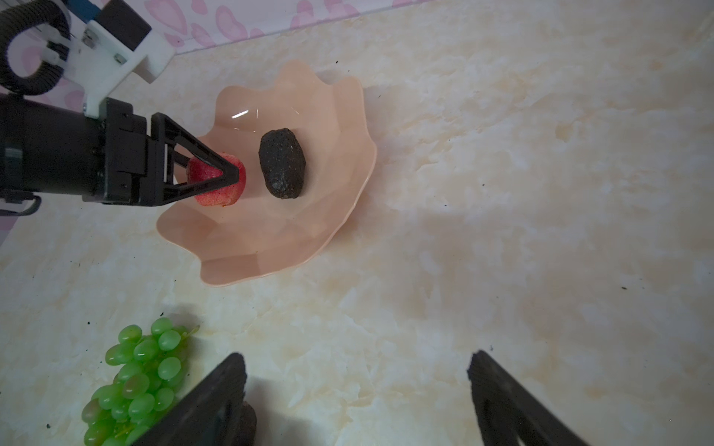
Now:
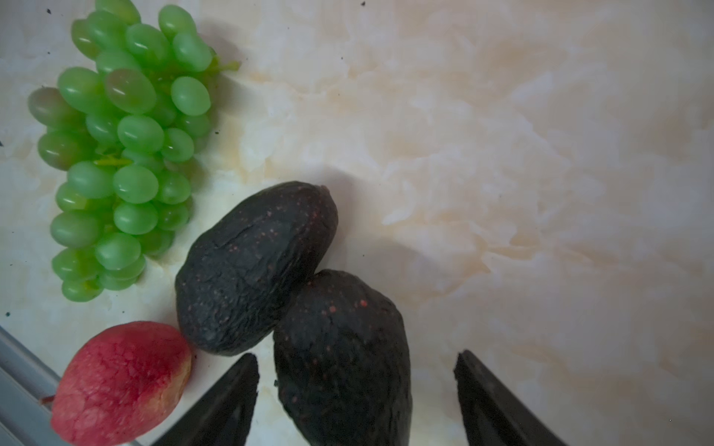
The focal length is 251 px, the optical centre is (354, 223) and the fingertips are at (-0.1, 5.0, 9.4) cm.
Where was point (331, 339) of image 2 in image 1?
out of view
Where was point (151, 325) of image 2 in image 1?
out of view
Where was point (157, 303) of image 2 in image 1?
out of view
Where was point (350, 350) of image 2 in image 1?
out of view
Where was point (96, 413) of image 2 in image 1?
out of view
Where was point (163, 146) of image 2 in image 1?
[154, 406]
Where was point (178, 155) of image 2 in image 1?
[163, 406]
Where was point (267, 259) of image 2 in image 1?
out of view
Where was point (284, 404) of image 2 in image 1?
out of view
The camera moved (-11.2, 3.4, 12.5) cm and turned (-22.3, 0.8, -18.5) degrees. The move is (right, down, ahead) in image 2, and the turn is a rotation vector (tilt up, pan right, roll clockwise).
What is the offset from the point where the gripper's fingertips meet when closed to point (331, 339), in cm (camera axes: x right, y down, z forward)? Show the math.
Same point in image 1: out of view, so can't triangulate
Depth ≈ 9.0 cm
Right of the camera ≈ -0.8 cm
Down from the camera ≈ 3.9 cm
Offset = (right, down, depth) - fingertips = (-0.8, 3.9, 9.0) - (-0.1, 5.0, 9.4) = (-0.7, -1.1, -0.4) cm
Between the fingers? maybe
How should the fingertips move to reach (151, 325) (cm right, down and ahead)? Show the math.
Same point in image 1: out of view, so can't triangulate
Depth ≈ 14.0 cm
Right of the camera ≈ -11.4 cm
Down from the camera ≈ 5.3 cm
Offset = (right, down, depth) - fingertips = (-11.4, 5.3, 14.0) - (-0.1, 5.0, 9.4) = (-11.3, 0.3, 4.6) cm
Between the fingers? no
